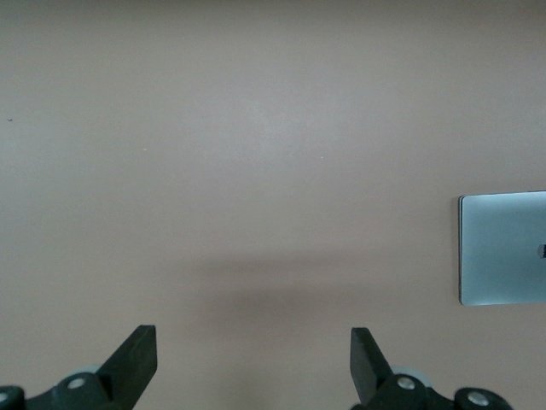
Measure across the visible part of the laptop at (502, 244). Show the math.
Actual span ≈ 20.7 cm
Endpoints: (502, 194), (502, 303)
Apparent span = 303 − 194 = 109 px
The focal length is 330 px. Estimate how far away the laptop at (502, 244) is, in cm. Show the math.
Depth = focal length × actual span / apparent span = 330 × 20.7 / 109 = 62.7 cm
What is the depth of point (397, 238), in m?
0.62
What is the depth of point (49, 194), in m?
0.63
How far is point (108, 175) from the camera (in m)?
0.62
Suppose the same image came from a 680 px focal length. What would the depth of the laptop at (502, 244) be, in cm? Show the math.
Depth = focal length × actual span / apparent span = 680 × 20.7 / 109 = 129.1 cm
